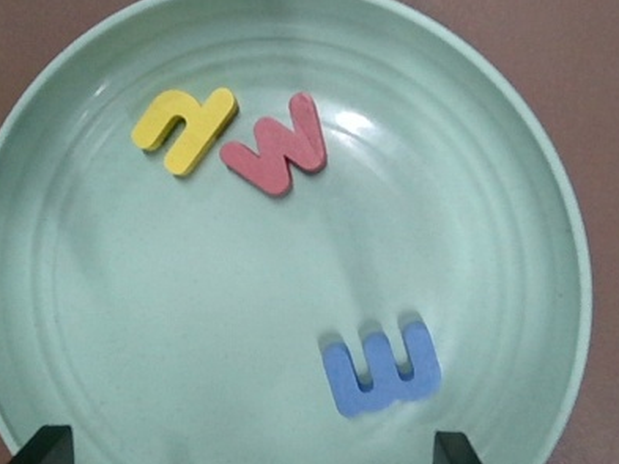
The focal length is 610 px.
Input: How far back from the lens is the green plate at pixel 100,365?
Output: The camera is 0.219m from the green plate at pixel 100,365.
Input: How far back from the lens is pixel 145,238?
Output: The camera is 0.214m from pixel 145,238.
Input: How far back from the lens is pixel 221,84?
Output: The camera is 0.205m from pixel 221,84.
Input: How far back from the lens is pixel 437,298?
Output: The camera is 0.206m from pixel 437,298.
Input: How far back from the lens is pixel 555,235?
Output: The camera is 0.185m from pixel 555,235.
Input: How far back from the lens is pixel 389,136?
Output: The camera is 0.203m from pixel 389,136.
